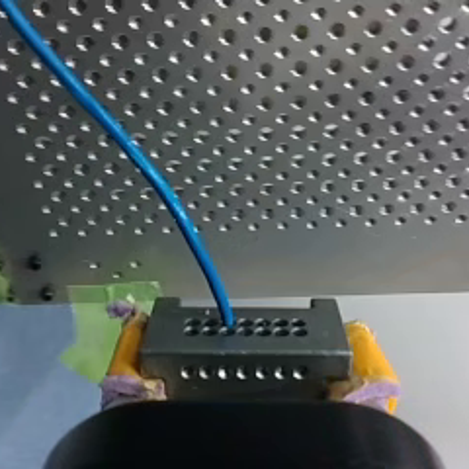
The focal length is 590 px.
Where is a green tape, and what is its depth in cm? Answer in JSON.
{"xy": [88, 356], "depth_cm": 44.7}
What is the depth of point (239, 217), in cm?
40.7
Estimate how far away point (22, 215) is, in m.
0.408
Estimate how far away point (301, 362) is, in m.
0.123
